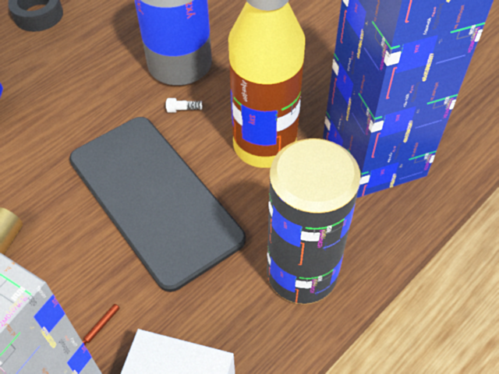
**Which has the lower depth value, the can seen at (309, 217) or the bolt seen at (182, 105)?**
The can

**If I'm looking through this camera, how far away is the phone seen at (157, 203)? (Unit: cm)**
Approximately 51.0 cm

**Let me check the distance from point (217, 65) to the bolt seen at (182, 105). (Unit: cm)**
Approximately 6.7 cm

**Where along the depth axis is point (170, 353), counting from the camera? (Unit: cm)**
Approximately 39.7 cm

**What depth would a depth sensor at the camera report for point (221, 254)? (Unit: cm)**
Approximately 48.3 cm

